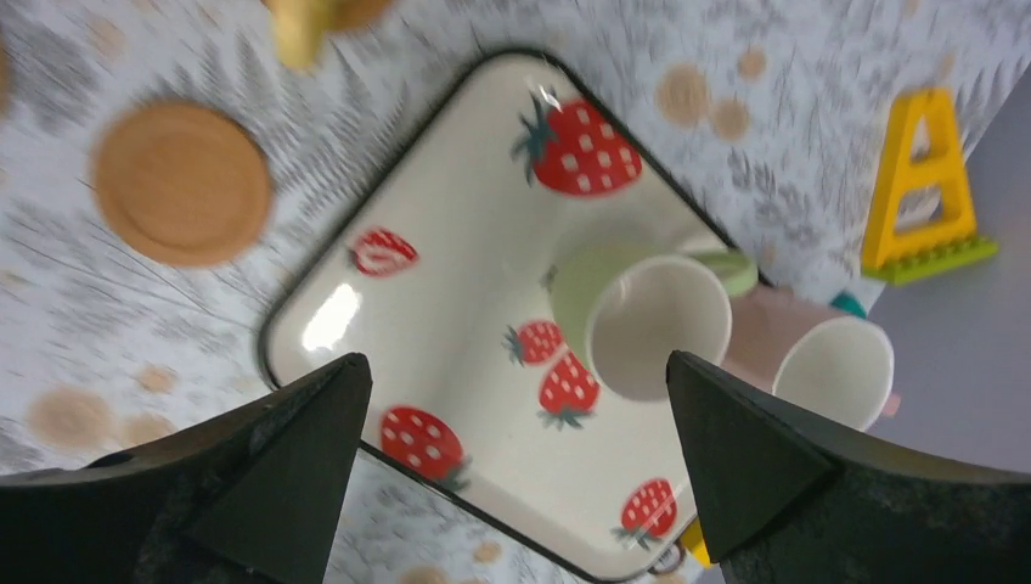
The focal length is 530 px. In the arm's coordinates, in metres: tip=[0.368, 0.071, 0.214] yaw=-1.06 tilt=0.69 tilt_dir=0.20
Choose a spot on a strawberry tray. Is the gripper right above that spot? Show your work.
Strawberry tray: at (524, 179)
Spot straight below the gripper: (446, 261)
Offset right in the picture ≈ 0.051 m
Offset up in the picture ≈ 0.050 m
Picture right, in the arm's axes = (cos(yaw), sin(yaw)) = (cos(-1.06), sin(-1.06)) = (0.489, -0.872)
Picture up, in the arm's axes = (-sin(yaw), cos(yaw)) = (0.872, 0.489)
Move = offset right × picture right + offset up × picture up = 0.051 × (0.489, -0.872) + 0.050 × (0.872, 0.489) = (0.069, -0.020) m
Goal = tip + move = (0.368, 0.071) + (0.069, -0.020) = (0.437, 0.051) m
Length of the move = √(0.069² + (-0.020)²) = 0.072 m
Lined up (within 0.02 m)? 0.072 ≥ 0.02, so no
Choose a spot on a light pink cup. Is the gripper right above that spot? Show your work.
Light pink cup: at (832, 371)
Spot straight below the gripper: (446, 261)
Offset right in the picture ≈ 0.227 m
Offset up in the picture ≈ -0.068 m
Picture right, in the arm's axes = (cos(yaw), sin(yaw)) = (cos(-1.06), sin(-1.06)) = (0.489, -0.872)
Picture up, in the arm's axes = (-sin(yaw), cos(yaw)) = (0.872, 0.489)
Move = offset right × picture right + offset up × picture up = 0.227 × (0.489, -0.872) + (-0.068) × (0.872, 0.489) = (0.052, -0.231) m
Goal = tip + move = (0.368, 0.071) + (0.052, -0.231) = (0.420, -0.160) m
Length of the move = √(0.052² + (-0.231)²) = 0.237 m
Lined up (within 0.02 m)? 0.237 ≥ 0.02, so no
